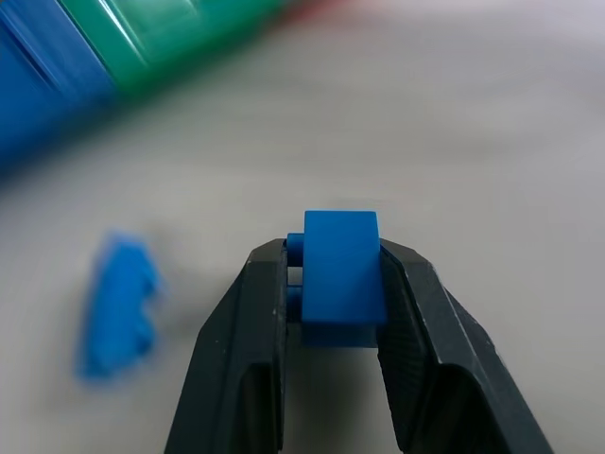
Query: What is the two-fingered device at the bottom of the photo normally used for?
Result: It is normally used for grasping and holding objects.
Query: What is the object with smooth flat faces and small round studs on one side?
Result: It is a toy building brick.
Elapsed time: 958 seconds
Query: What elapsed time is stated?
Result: The stated elapsed time is 958 seconds.
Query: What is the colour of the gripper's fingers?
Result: The gripper's fingers are black.
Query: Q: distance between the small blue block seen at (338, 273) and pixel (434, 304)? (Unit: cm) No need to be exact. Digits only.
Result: 2
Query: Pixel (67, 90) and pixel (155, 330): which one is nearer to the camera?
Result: pixel (155, 330)
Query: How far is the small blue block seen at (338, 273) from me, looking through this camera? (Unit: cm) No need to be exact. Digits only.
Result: 8
